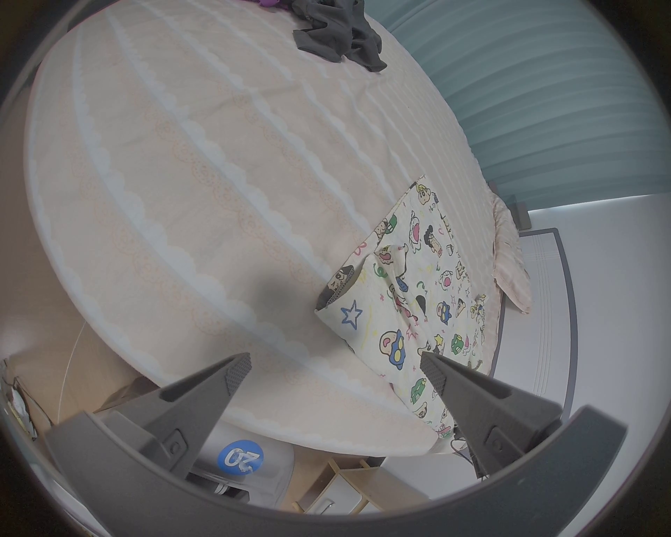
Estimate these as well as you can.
Prompt: Based on this photo, what's the distance between the spot at <444, 126> and the spot at <291, 260>, in millimetres? Digits only.
Response: 802

Prompt: Based on this photo, what's the distance between the spot at <468, 187> and the spot at <210, 207>, in millimetres? Digits only.
Response: 777

Prompt: Based on this photo, what's the distance between the spot at <178, 294> and the spot at <294, 422>, in millimetres? Digits only.
Response: 153

Prompt: Depth reading at the spot at <210, 207>, in millimetres? Digits only.
Response: 117

